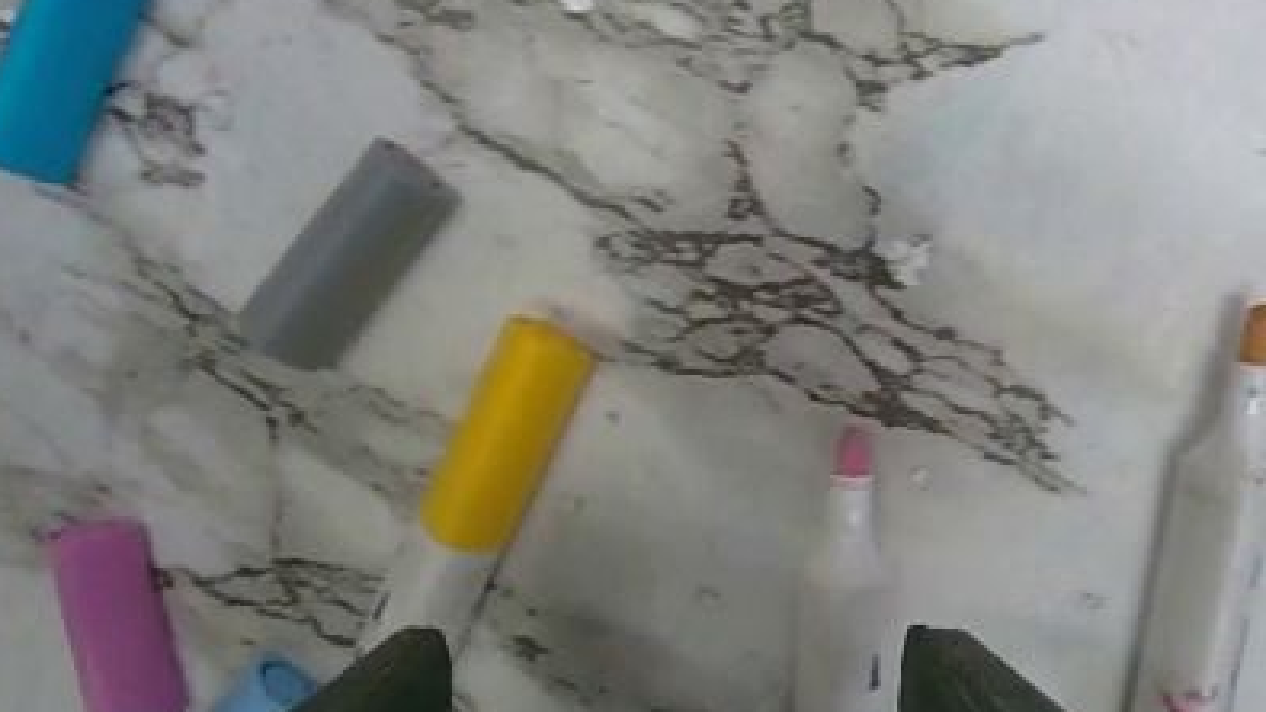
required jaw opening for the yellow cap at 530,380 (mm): 12
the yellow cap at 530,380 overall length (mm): 32
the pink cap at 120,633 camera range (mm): 174
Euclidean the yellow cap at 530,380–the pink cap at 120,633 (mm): 69
